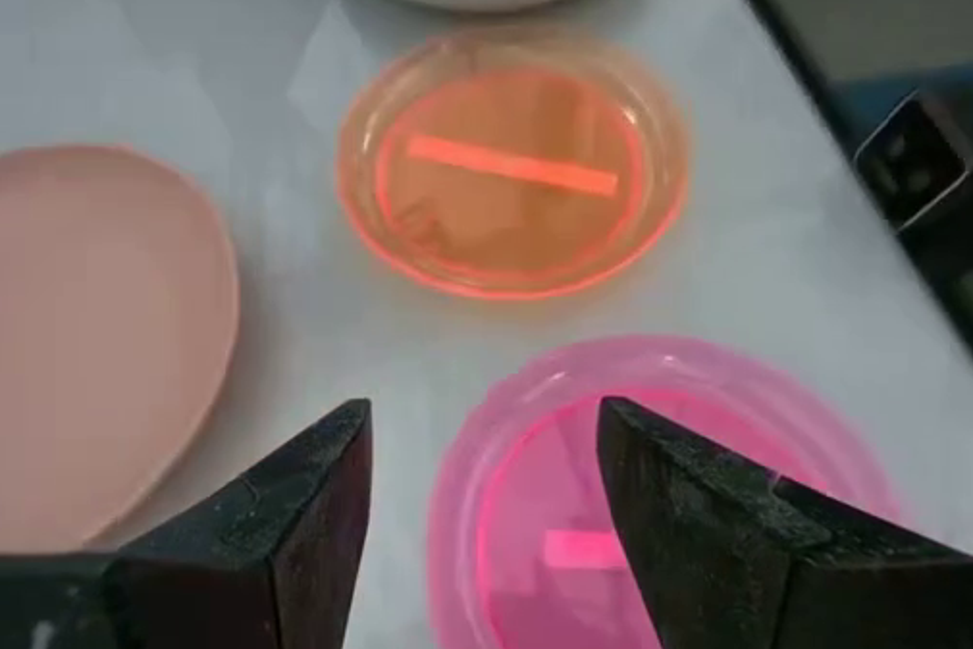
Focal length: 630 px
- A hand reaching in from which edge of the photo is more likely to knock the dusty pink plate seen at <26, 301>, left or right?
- left
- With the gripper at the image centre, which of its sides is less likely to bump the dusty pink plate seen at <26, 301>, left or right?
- right
